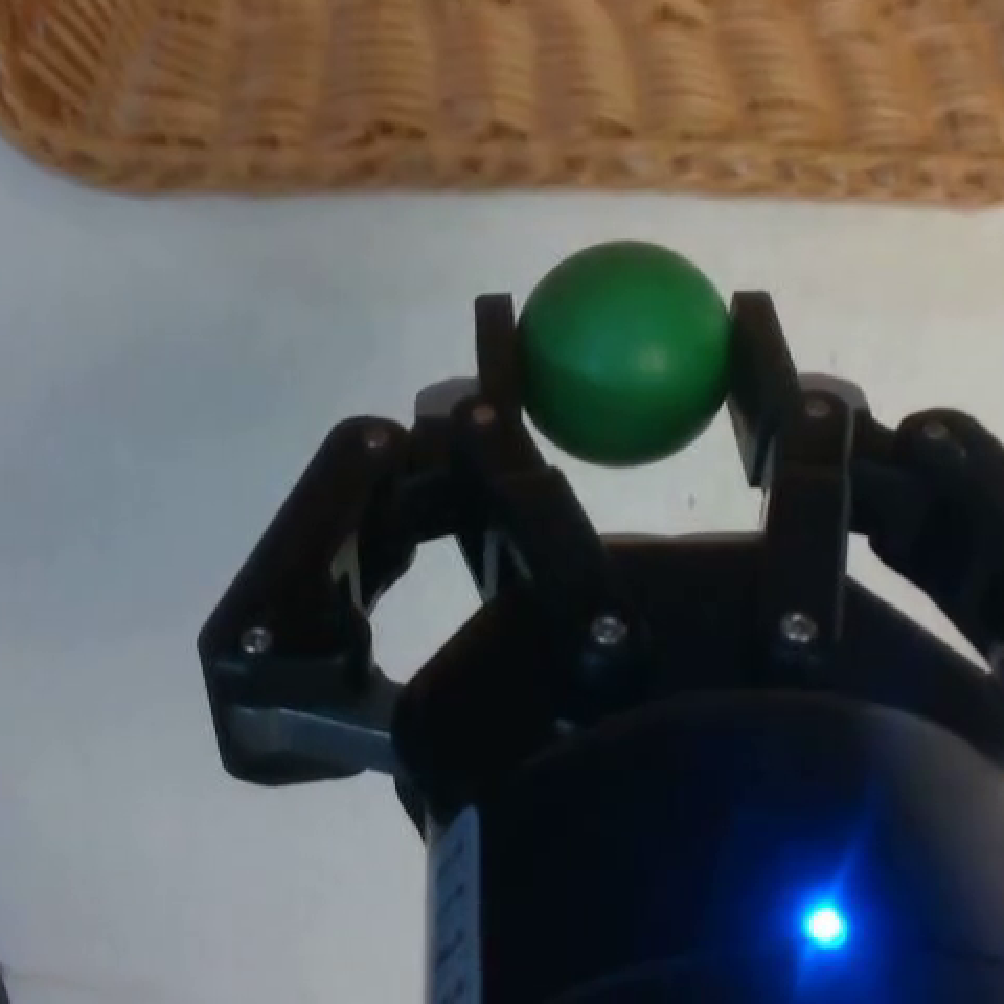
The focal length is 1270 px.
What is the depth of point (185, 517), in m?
0.459
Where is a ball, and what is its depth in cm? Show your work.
Pixel: (626, 329)
Edge pixels: (624, 241), (624, 465)
Apparent span = 465 - 241 = 224 px
Physical span ~ 3.6 cm
Distance = focal length * physical span / apparent span = 1270 * 3.6 / 224 = 20.4 cm
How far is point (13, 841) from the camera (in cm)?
57.5
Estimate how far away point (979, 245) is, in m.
0.392
